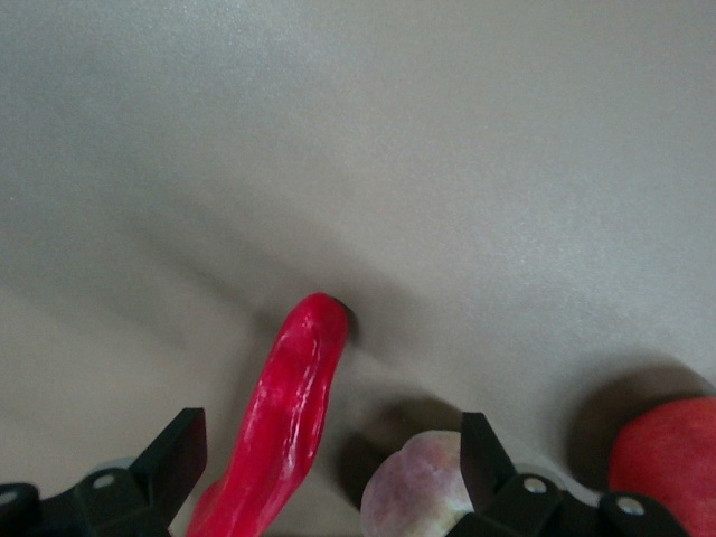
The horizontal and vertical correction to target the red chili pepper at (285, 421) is 20 millimeters to the left and 2 millimeters up.
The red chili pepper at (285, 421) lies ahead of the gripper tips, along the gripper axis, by 10 millimeters.
